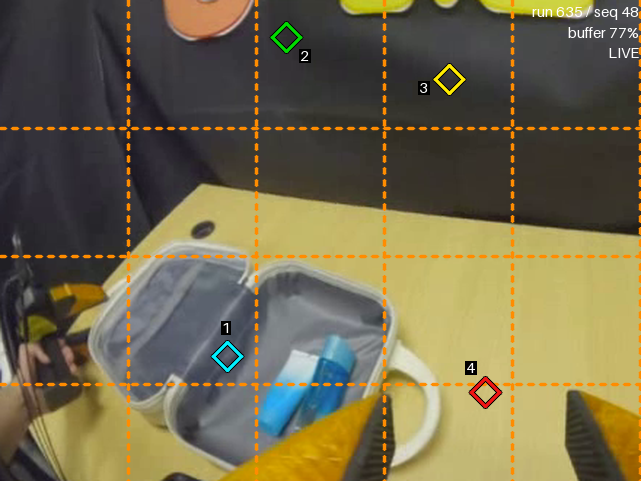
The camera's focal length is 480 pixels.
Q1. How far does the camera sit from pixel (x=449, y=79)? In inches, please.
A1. 25.5 inches

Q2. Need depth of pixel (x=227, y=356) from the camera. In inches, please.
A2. 22.1 inches

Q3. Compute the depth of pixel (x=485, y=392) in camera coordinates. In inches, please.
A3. 19.4 inches

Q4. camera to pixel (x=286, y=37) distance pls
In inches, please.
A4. 29.1 inches

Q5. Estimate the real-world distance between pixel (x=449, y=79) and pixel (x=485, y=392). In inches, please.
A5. 19.4 inches

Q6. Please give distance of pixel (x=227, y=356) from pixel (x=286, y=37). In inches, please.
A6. 22.2 inches

